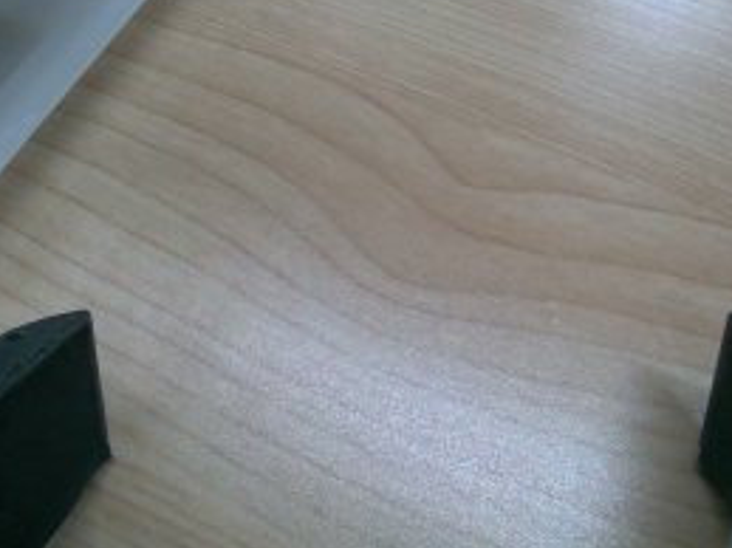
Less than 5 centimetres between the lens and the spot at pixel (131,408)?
No
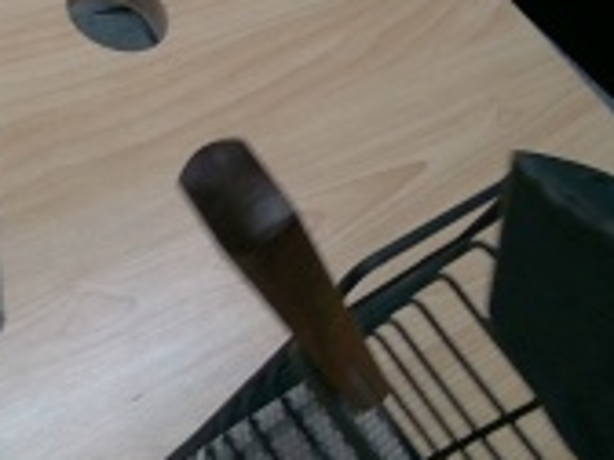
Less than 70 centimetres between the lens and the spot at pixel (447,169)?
Yes
